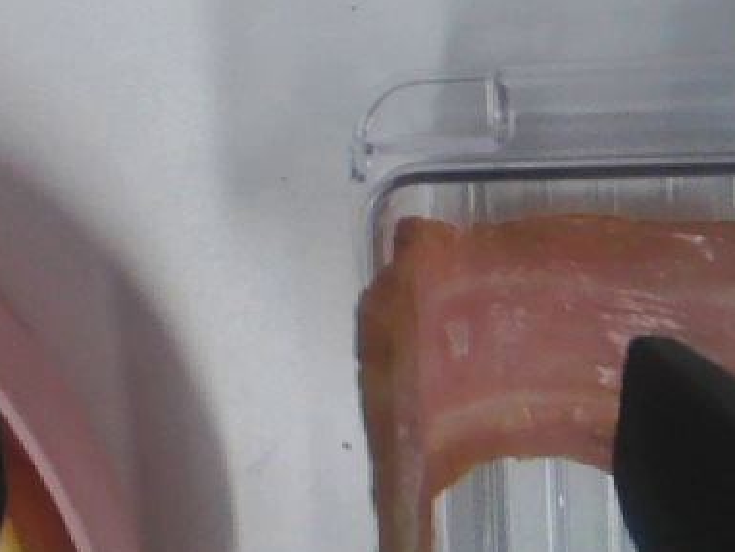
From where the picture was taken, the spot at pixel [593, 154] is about 17.3 cm away.
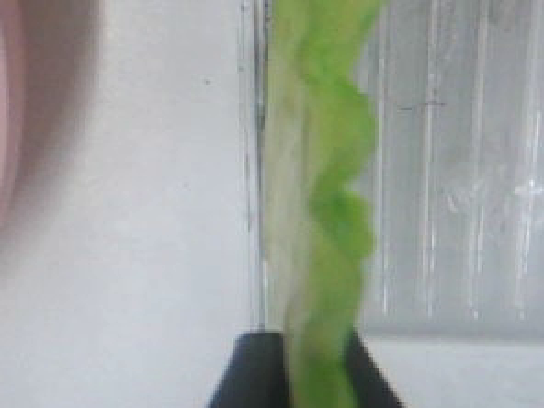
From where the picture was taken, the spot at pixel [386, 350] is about 23.0 cm away.
